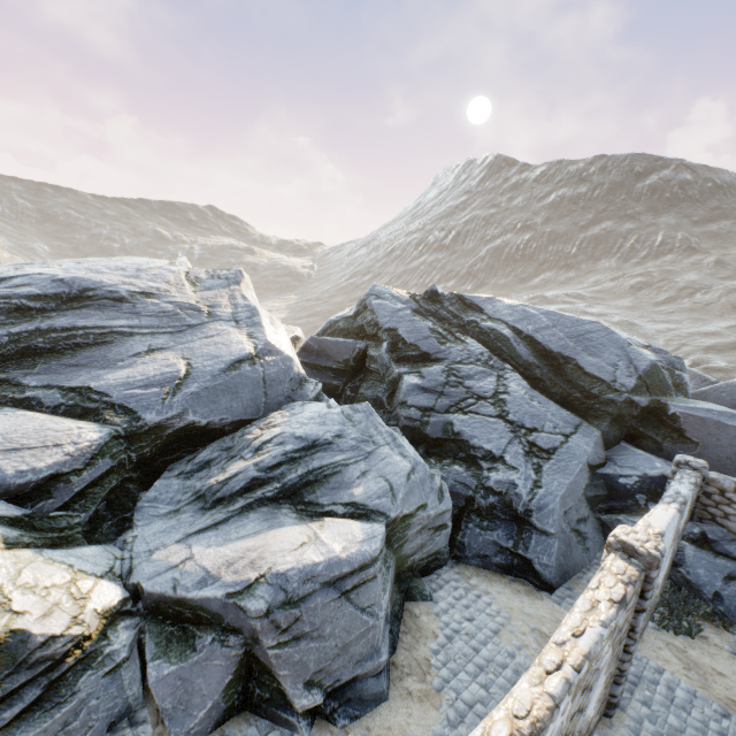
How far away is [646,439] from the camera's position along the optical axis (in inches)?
485

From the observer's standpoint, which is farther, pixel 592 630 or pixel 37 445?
pixel 37 445

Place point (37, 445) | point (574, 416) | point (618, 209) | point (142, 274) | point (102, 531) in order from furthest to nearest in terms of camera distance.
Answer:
point (618, 209)
point (142, 274)
point (574, 416)
point (102, 531)
point (37, 445)

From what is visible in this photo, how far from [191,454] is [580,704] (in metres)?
9.19

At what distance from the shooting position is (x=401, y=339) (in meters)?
14.7

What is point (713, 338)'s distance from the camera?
35.9m

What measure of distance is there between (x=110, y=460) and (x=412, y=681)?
7552 millimetres

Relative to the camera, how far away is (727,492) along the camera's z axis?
9688 millimetres

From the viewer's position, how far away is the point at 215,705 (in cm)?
555

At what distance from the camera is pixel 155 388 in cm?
941

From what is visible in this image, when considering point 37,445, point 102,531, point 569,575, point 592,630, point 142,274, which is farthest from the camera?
point 142,274

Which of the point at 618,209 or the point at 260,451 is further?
the point at 618,209

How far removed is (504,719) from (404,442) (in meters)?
6.47

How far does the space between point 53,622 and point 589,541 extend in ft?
39.6

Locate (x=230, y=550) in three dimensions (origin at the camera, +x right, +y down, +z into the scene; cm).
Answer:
(-253, 335, 676)

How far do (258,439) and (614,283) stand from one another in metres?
66.1

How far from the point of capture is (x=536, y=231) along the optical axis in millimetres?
78062

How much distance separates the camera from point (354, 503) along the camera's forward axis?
784 centimetres

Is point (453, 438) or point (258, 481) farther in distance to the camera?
point (453, 438)

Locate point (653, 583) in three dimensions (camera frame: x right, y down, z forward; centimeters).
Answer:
(463, 350, 596)

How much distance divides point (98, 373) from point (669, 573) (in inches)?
638

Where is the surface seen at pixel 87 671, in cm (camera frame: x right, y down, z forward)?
(-414, 448, 544)

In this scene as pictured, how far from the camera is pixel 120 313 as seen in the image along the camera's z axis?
1201 centimetres
